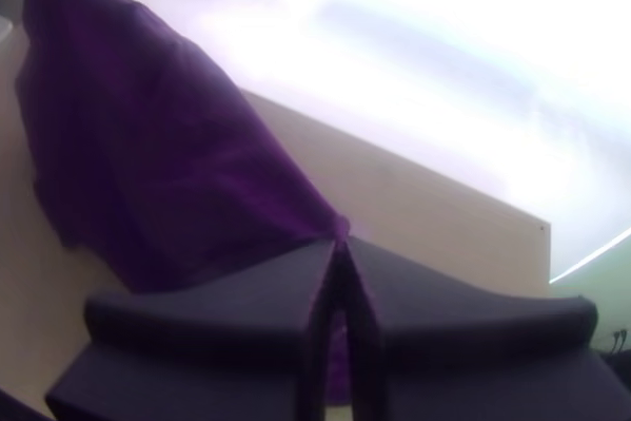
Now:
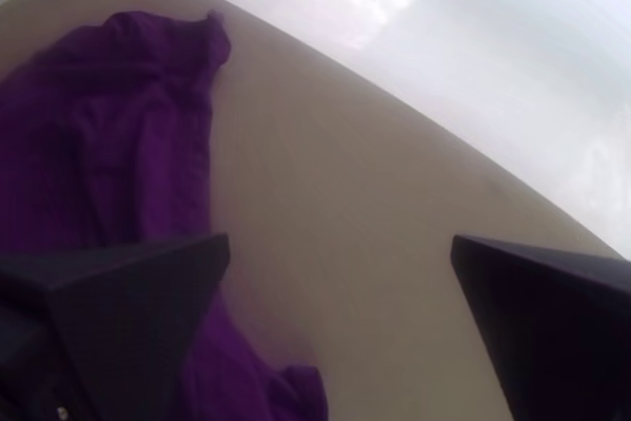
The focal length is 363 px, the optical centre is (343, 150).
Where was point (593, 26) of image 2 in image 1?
[458, 24]
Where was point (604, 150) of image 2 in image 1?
[489, 122]
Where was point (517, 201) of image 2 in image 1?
[408, 178]
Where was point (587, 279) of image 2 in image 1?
on the gripper
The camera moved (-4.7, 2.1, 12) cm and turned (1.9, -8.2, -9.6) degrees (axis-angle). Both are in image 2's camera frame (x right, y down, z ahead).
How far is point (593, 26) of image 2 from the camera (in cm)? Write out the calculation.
Same point in image 1: (458, 24)
Lens distortion: too large to triangulate
Depth by eye ≈ 36.6 cm
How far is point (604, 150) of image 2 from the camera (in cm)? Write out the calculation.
Same point in image 1: (489, 122)
Lens distortion: too large to triangulate
Depth by eye ≈ 44.5 cm
